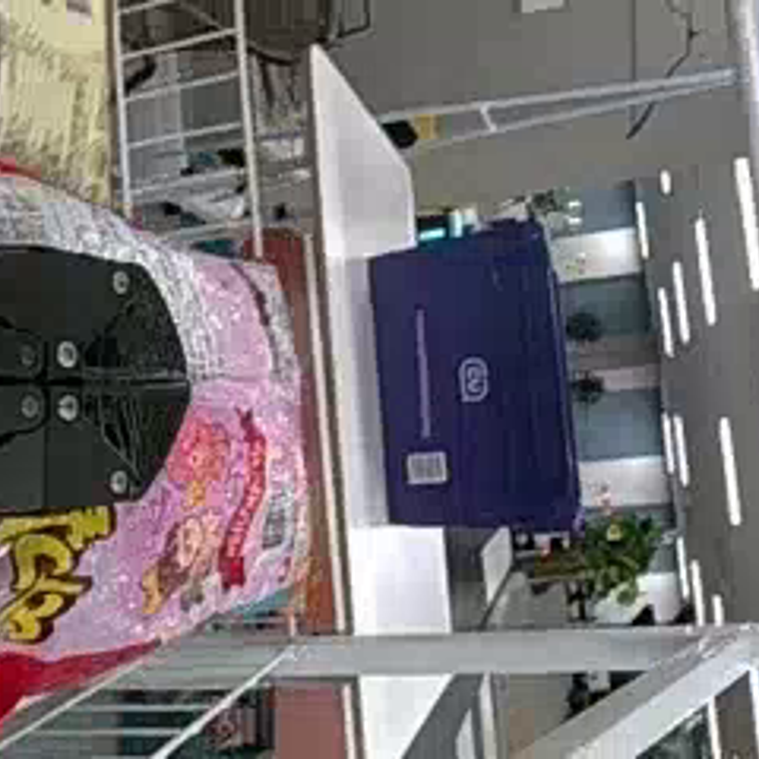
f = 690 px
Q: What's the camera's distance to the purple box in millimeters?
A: 1196 mm.
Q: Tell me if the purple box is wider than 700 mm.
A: No.
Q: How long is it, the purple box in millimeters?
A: 497 mm.
